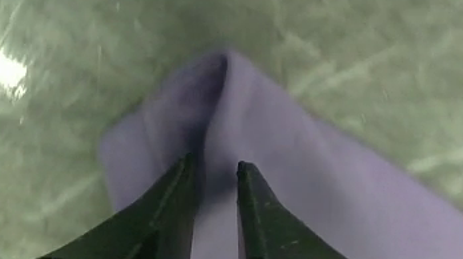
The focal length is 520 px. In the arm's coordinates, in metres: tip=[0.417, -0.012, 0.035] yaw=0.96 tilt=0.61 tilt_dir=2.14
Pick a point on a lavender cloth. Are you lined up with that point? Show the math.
Lavender cloth: at (218, 108)
Going straight down, the gripper lands at: (206, 153)
Gap right in the image ≈ 0.004 m
Gap up in the image ≈ 0.014 m
Image right, in the arm's axes = (cos(yaw), sin(yaw)) = (cos(0.96), sin(0.96)) = (0.574, 0.819)
Image up, in the arm's axes = (-sin(yaw), cos(yaw)) = (-0.819, 0.574)
Move = gap right × image right + gap up × image up = 0.004 × (0.574, 0.819) + 0.014 × (-0.819, 0.574) = (-0.009, 0.011) m
New position = tip + move = (0.417, -0.012) + (-0.009, 0.011) = (0.408, -0.001) m
Length of the move = √((-0.009)² + 0.011²) = 0.014 m
Lined up (within 0.02 m)? 0.014 < 0.02, so yes
